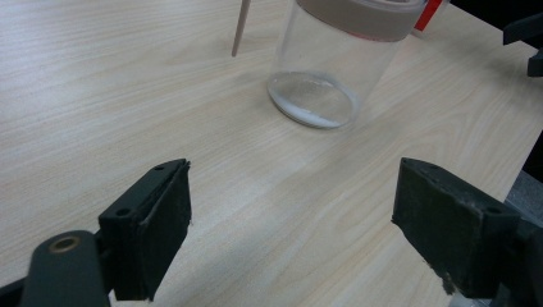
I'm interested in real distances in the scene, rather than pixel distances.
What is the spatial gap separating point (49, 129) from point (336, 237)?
0.577ft

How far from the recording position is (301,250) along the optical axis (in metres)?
0.147

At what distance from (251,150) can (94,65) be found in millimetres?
131

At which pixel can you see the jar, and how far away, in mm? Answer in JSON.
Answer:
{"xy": [327, 58], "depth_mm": 172}

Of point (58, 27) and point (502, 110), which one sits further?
point (502, 110)

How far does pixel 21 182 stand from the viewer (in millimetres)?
137

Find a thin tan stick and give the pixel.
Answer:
(241, 24)

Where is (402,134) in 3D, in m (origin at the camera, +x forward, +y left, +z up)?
(0.229, -0.108, 0.016)

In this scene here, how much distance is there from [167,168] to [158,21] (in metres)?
0.219

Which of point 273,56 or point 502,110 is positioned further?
point 502,110

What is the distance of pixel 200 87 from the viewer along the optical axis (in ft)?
0.690

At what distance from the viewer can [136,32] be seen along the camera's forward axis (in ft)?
0.770

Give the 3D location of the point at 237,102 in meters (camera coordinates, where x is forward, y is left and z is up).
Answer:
(0.209, 0.026, 0.038)

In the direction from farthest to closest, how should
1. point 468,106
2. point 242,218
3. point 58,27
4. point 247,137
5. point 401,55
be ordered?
point 401,55 > point 468,106 > point 58,27 > point 247,137 > point 242,218

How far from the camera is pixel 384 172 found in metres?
0.199

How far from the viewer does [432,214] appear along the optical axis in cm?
7.8

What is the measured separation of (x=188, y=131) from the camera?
0.182 metres

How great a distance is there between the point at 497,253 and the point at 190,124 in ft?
0.549

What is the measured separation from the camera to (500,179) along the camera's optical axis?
0.222 m
